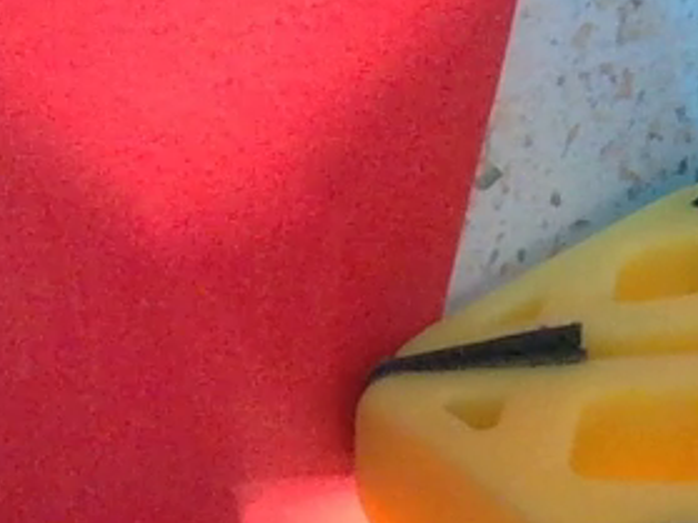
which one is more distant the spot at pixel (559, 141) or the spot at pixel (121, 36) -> the spot at pixel (559, 141)
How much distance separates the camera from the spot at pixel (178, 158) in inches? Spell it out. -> three inches
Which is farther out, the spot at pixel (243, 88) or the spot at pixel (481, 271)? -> the spot at pixel (481, 271)
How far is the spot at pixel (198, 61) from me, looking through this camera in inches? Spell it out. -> three inches
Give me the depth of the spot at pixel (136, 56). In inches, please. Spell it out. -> three inches
